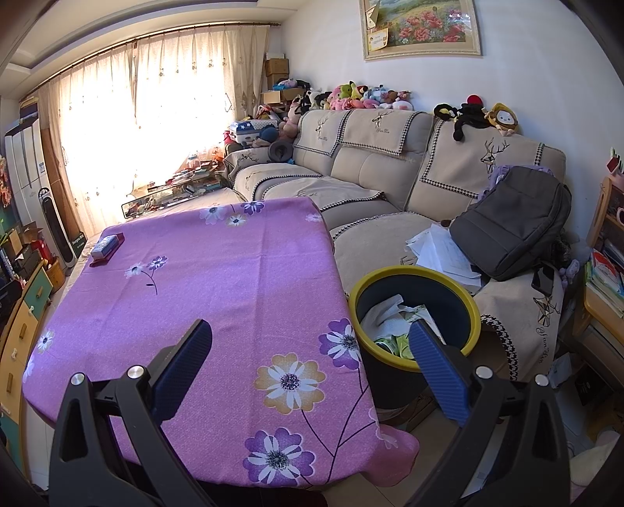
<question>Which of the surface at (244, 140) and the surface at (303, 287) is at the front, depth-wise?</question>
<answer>The surface at (303, 287)</answer>
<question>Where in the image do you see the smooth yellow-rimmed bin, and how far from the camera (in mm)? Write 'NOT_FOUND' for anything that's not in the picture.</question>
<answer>(474, 312), 328 mm</answer>
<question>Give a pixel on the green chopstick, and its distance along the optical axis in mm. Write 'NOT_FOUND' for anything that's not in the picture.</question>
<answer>NOT_FOUND</answer>
